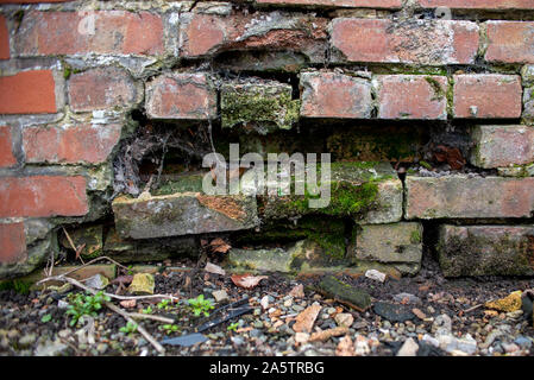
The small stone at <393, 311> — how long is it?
~5.9 cm
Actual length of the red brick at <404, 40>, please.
~21.6 cm
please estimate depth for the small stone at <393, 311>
~83.1 cm
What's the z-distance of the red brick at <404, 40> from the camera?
~87.1 cm
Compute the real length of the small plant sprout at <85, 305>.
~6.1 cm
